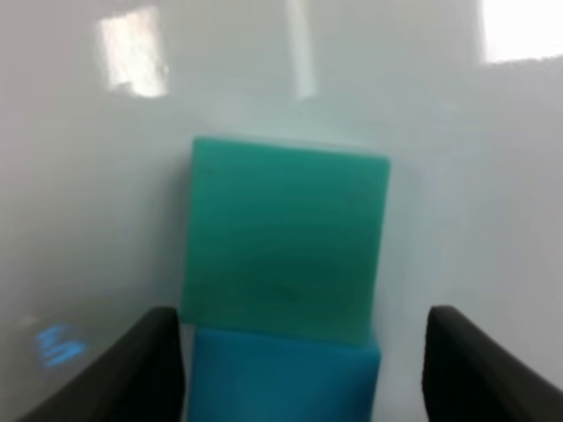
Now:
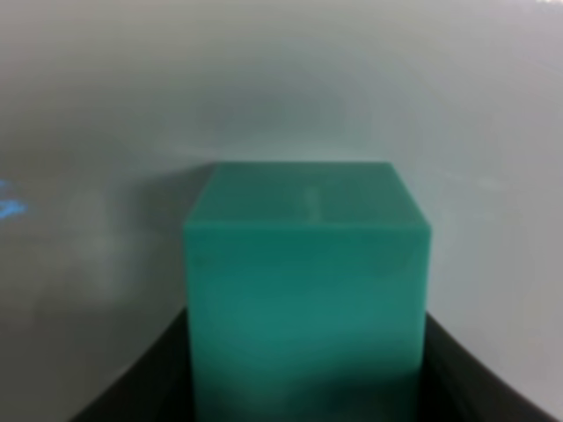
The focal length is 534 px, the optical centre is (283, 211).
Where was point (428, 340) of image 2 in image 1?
on the gripper
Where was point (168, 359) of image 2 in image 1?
on the gripper
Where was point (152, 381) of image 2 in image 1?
on the gripper
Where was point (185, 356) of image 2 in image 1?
on the gripper
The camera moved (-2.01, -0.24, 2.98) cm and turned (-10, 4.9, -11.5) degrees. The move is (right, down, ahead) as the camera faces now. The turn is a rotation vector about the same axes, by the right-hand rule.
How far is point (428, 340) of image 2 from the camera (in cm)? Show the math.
Same point in image 1: it moves with the camera, so can't triangulate
Estimated depth: about 9.9 cm
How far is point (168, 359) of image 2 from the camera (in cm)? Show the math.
Same point in image 1: it moves with the camera, so can't triangulate
Estimated depth: about 9.4 cm
